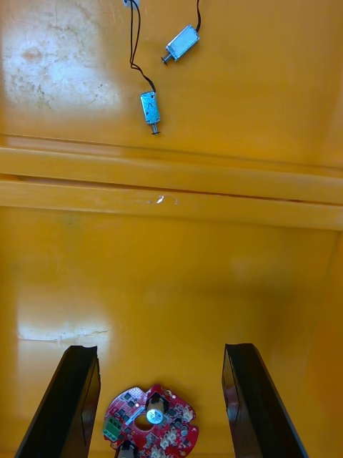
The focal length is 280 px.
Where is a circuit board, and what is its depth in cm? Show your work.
Pixel: (176, 433)
Edges: (105, 421), (190, 421)
Size in pixels = 190 − 105 = 85 px
True size ≈ 8.1 cm
Depth = focal length × true size ÷ size in pixels = 280 × 8.1 ÷ 85 = 26.7 cm
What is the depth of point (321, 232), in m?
0.235
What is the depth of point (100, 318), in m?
0.248
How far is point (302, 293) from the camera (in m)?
0.249
